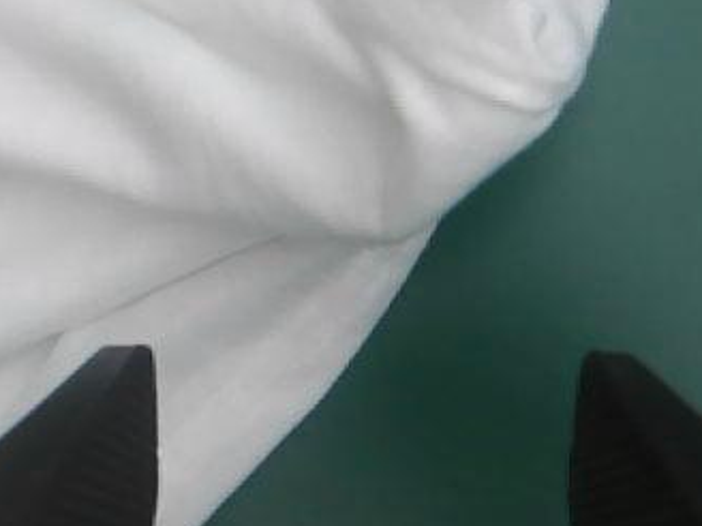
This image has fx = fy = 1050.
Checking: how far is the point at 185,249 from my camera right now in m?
0.235 meters
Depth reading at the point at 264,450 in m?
0.232 meters
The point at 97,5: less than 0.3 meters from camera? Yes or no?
Yes
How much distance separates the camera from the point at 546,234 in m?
0.232 meters
